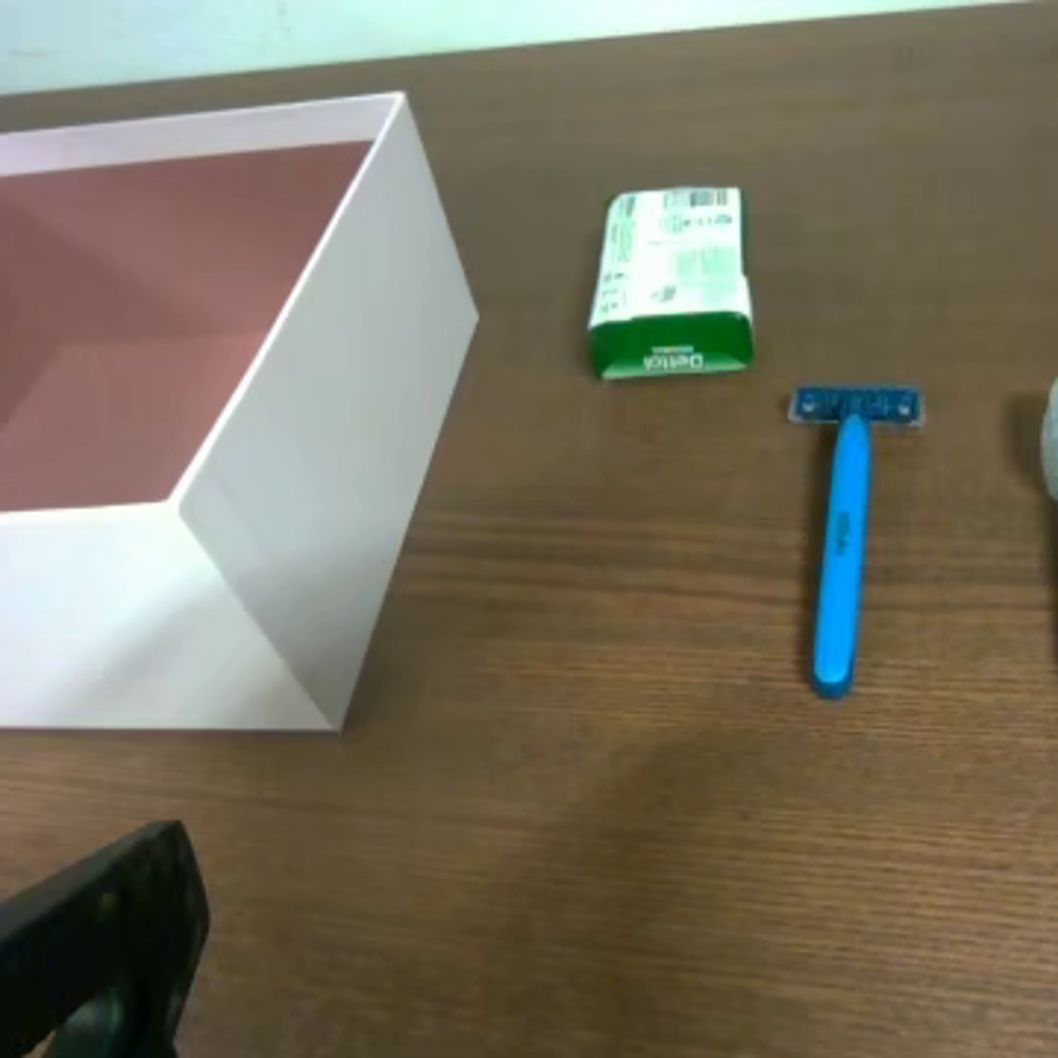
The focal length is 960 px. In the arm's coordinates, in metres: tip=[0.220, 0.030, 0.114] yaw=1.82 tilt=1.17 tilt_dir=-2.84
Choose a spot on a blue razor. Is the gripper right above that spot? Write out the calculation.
Blue razor: pixel (853, 407)
Where the gripper would land: below the image
Error right in the image ≈ 0.048 m
Error up in the image ≈ 0.199 m
Image right, in the arm's axes = (cos(yaw), sin(yaw)) = (cos(1.82), sin(1.82)) = (-0.247, 0.969)
Image up, in the arm's axes = (-sin(yaw), cos(yaw)) = (-0.969, -0.247)
Move = error right · image right + error up · image up = 0.048 · (-0.247, 0.969) + 0.199 · (-0.969, -0.247) = (-0.205, -0.003) m
New position = tip + move = (0.220, 0.030) + (-0.205, -0.003) = (0.015, 0.027) m
Distance to move = √((-0.205)² + (-0.003)²) = 0.205 m
Lined up (within 0.02 m)? 0.205 ≥ 0.02, so no
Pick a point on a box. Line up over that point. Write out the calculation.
Box: pixel (95, 351)
Where the gripper would land: below the image
Error right in the image ≈ -0.263 m
Error up in the image ≈ 0.292 m
Image right, in the arm's axes = (cos(yaw), sin(yaw)) = (cos(1.82), sin(1.82)) = (-0.247, 0.969)
Image up, in the arm's axes = (-sin(yaw), cos(yaw)) = (-0.969, -0.247)
Move = error right · image right + error up · image up = -0.263 · (-0.247, 0.969) + 0.292 · (-0.969, -0.247) = (-0.218, -0.327) m
New position = tip + move = (0.220, 0.030) + (-0.218, -0.327) = (0.002, -0.297) m
Distance to move = √((-0.218)² + (-0.327)²) = 0.393 m
Lined up before moving (within 0.02 m)? 0.393 ≥ 0.02, so no
